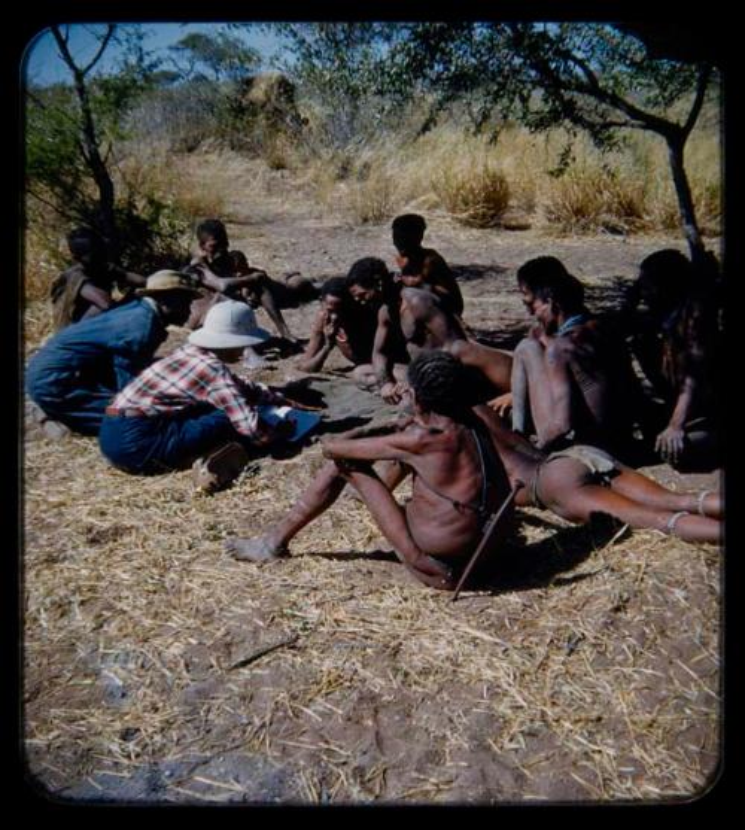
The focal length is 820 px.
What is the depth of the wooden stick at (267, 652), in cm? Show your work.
Edge pixels: (228, 668), (298, 638)
Real span ≈ 33.5 cm
Apparent span = √((298 - 228)² + (668 - 638)²) = 76 px
Depth = focal length × real span / apparent span = 820 × 33.5 / 76 = 361.4 cm
